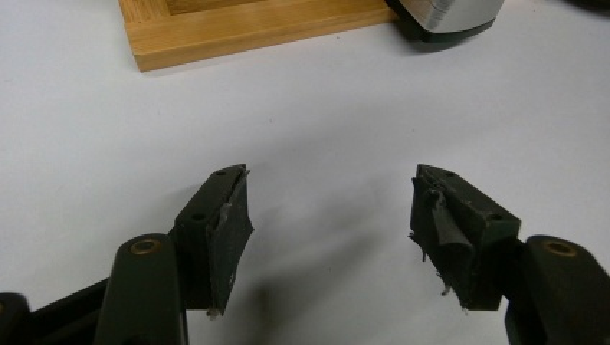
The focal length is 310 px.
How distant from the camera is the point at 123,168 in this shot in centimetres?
11.9

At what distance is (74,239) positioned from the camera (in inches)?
4.19

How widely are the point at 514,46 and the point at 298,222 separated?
0.171 metres

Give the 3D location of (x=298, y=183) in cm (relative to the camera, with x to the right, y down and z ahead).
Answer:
(-0.3, 0.4, 12.8)

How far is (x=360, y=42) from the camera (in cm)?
16.7

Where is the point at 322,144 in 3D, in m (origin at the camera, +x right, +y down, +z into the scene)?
(0.008, -0.012, 0.137)

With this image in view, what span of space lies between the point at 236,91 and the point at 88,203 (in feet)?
0.242

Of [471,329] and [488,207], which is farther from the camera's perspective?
[471,329]

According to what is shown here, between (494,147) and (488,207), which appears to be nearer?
(488,207)

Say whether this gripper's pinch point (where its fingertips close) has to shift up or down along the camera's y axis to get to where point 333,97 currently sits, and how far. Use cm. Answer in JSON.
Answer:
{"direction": "up", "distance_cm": 4.4}

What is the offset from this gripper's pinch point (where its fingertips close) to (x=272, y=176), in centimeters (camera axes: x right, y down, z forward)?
(-2.3, -0.6, 1.4)

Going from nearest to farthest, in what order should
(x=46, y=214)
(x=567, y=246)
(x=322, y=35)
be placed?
(x=567, y=246), (x=46, y=214), (x=322, y=35)

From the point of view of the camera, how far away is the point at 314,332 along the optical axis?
10.6 centimetres

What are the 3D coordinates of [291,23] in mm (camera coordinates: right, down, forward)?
(-7, -72, 151)

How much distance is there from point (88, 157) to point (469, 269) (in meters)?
0.133

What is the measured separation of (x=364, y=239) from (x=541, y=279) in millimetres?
69

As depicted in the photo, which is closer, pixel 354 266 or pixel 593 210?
pixel 354 266

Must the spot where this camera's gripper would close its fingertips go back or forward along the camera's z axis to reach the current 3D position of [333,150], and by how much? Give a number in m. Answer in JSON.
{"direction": "forward", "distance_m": 0.023}

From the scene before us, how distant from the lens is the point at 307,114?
0.467 feet

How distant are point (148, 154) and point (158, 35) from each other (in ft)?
0.180

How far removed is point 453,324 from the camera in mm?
113

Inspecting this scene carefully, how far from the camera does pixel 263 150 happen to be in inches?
5.18

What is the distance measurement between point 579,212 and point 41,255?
0.217 m

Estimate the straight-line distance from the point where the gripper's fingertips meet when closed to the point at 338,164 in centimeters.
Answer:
2.4

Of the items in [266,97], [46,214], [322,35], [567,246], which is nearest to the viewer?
[567,246]

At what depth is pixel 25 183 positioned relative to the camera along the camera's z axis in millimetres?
112

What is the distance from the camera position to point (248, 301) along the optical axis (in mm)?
107
